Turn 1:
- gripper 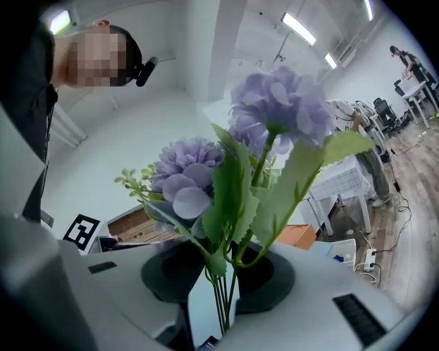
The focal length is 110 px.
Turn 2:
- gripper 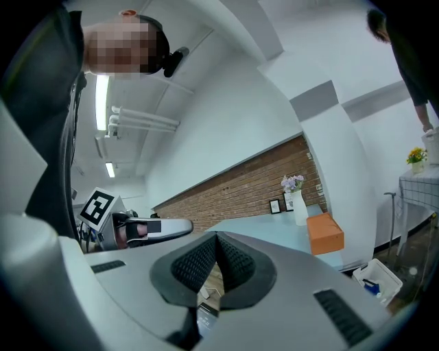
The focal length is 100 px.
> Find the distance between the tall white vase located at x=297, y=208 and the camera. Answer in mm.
587 mm
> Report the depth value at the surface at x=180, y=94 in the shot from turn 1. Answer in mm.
1375 mm
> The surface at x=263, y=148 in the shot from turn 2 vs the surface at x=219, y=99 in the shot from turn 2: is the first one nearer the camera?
yep
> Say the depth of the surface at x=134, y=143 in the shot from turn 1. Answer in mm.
979 mm
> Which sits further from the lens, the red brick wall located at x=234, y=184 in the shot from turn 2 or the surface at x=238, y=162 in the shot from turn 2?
the red brick wall located at x=234, y=184 in the shot from turn 2
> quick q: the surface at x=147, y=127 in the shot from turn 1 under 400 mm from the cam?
nope
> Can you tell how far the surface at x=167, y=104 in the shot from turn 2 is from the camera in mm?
1702 mm
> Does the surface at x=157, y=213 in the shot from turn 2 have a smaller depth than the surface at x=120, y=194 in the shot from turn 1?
nope
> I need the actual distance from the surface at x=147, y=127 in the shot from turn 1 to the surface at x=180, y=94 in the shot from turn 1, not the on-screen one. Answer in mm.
782 mm
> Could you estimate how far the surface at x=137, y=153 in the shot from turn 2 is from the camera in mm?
2860 mm
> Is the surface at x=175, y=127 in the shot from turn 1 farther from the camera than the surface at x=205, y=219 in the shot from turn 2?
nope
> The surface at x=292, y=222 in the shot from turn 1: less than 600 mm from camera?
nope
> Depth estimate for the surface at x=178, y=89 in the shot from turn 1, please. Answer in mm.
1432 mm
